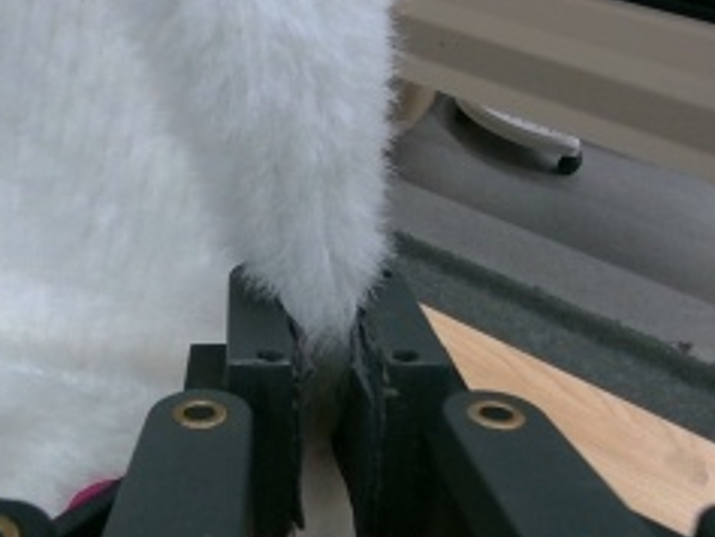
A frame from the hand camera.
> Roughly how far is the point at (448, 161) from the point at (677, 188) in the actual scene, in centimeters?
Around 60.8 centimeters
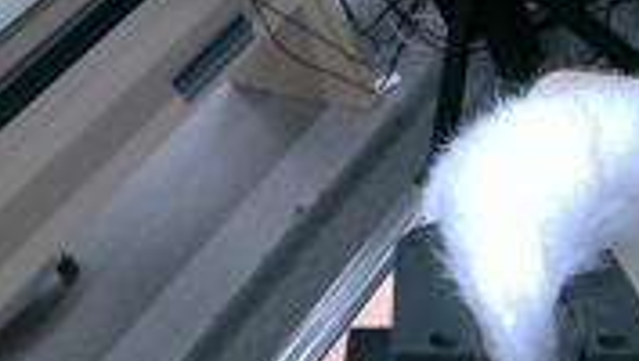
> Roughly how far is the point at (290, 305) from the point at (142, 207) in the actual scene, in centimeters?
Around 63.7 centimeters
